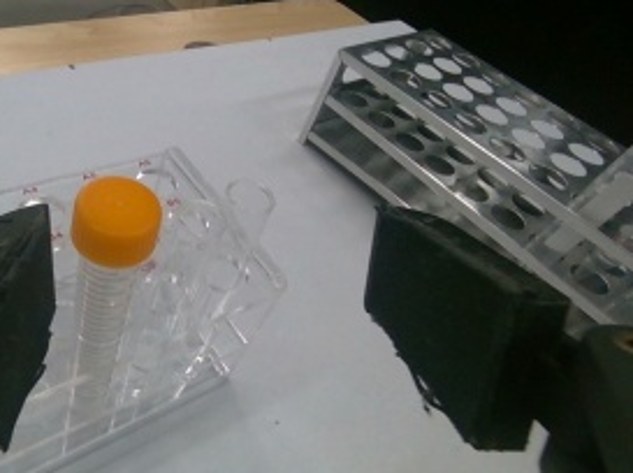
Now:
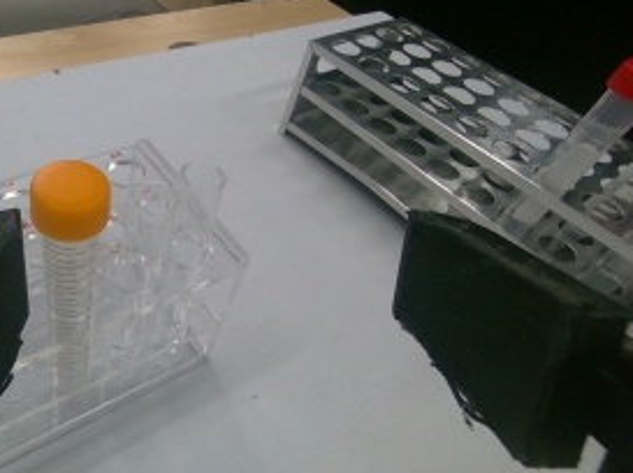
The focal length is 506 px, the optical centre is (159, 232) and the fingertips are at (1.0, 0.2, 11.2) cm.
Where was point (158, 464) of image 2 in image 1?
out of view
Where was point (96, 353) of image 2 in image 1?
[117, 375]
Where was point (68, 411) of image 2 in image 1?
[84, 435]
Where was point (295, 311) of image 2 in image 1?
[317, 332]
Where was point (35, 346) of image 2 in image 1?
[61, 372]
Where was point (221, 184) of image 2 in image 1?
[269, 207]
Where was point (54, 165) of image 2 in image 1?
[100, 183]
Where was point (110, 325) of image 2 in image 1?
[134, 347]
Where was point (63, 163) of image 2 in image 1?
[109, 180]
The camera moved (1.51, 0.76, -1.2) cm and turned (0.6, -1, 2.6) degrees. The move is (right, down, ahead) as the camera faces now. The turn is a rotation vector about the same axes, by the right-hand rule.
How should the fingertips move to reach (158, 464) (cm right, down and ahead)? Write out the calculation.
In image 1: out of view, so can't triangulate
Depth by eye ≈ 20.3 cm
Right of the camera = (x - centre x) × depth / focal length = (158 - 159) × 20.3 / 506 = 0.0 cm
Down from the camera = (y - centre y) × depth / focal length = (464 - 232) × 20.3 / 506 = 9.3 cm
Offset = (right, down, depth) - fingertips = (0.0, 9.3, 20.3) - (1.0, 0.2, 11.2) = (-1.0, 9.1, 9.1) cm
Is that point where the fingertips would close? no
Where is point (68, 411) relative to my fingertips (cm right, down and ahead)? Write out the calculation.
In image 1: (84, 435)
Lens distortion: small
Corrected for the turn = (84, 435) rotated by (-0.6, 1, -2.6) degrees = (102, 444)
Disparity in x = 102 - 68 = 34 px
Pixels from centre = 102 - 159 = -57 px
Depth = (focal length × move right - pixels from centre × move ahead) / disparity = (506 × 1.51 - (-57) × (-1.2)) / 34 = (764.06 - 68.4) / 34 = 695.66 / 34 = 20.5 cm
Right of the camera = (x - centre x) × depth / focal length = (68 - 159) × 20.5 / 506 = -3.7 cm
Down from the camera = (y - centre y) × depth / focal length = (411 - 232) × 20.5 / 506 = 7.3 cm
Offset = (right, down, depth) - fingertips = (-3.7, 7.3, 20.5) - (1.0, 0.2, 11.2) = (-4.7, 7.1, 9.3) cm
Is that point where the fingertips would close? no
